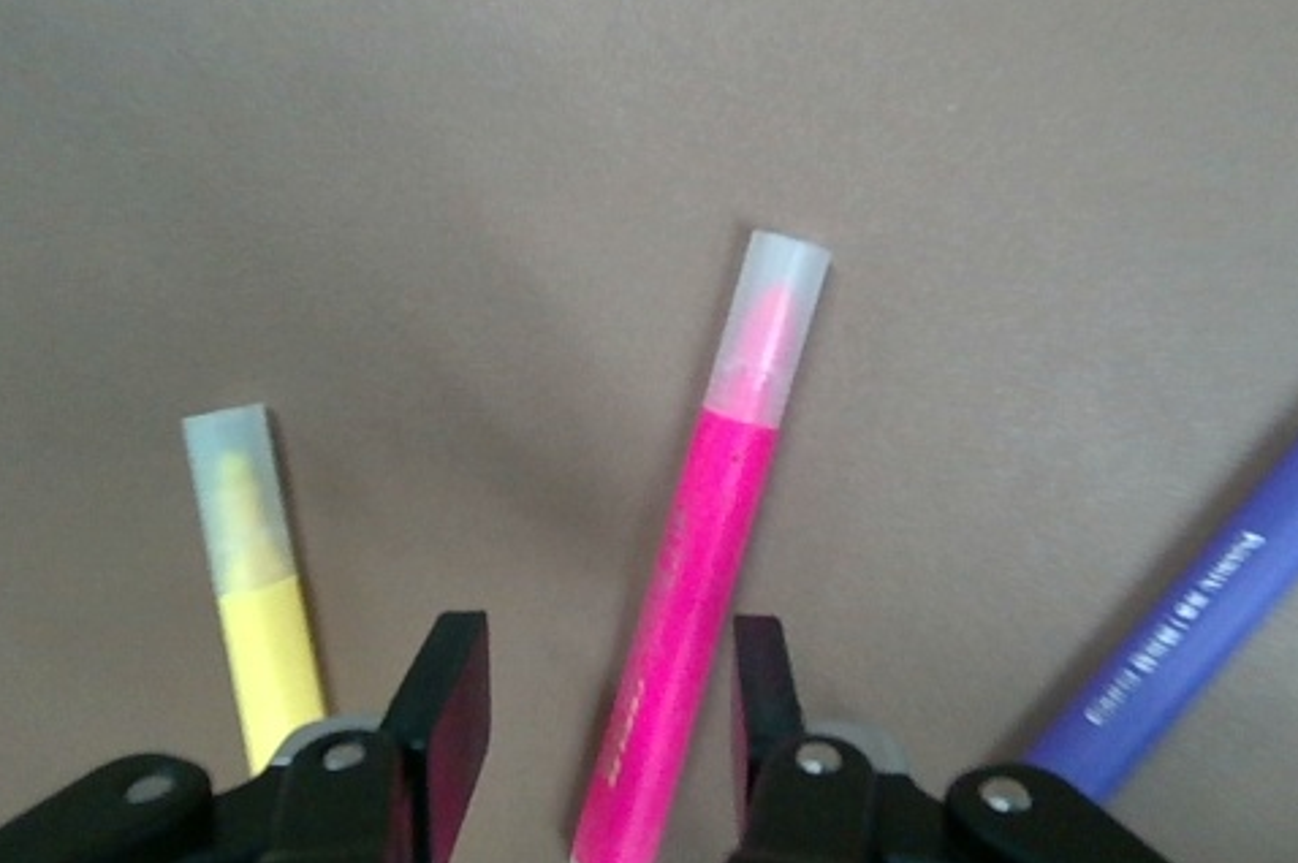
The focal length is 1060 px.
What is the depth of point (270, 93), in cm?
20.9
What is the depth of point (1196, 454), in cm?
19.9
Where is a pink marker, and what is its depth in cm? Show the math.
Pixel: (693, 609)
Edges: (656, 562), (736, 585)
Size in pixels = sqrt((736 - 656)^2 + (585 - 562)^2) = 83 px
Actual size ≈ 1.6 cm
Depth = focal length * actual size / size in pixels = 1060 * 1.6 / 83 = 20.4 cm
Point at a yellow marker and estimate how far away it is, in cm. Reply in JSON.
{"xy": [262, 584], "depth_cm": 20.3}
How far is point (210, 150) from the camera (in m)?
0.21
